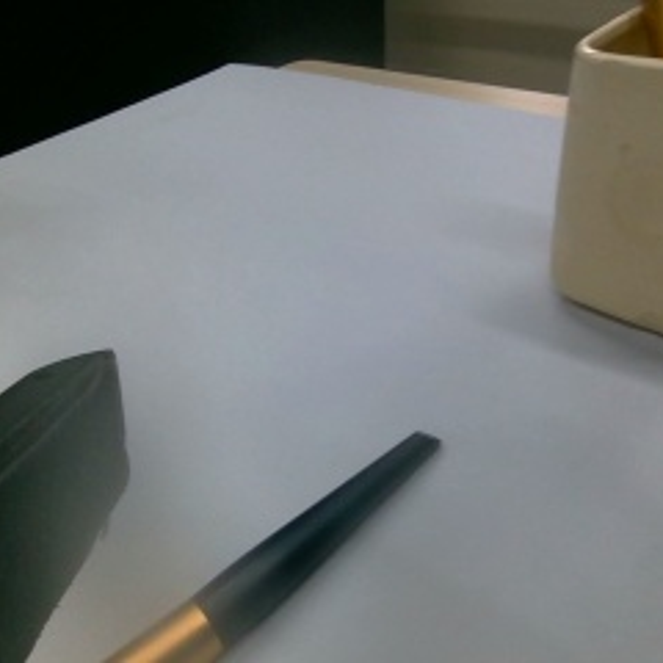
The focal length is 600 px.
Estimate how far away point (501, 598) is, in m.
0.17
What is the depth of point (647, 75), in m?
0.19
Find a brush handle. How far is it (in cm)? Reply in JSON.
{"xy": [308, 545], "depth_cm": 18.2}
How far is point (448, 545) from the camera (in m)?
0.19
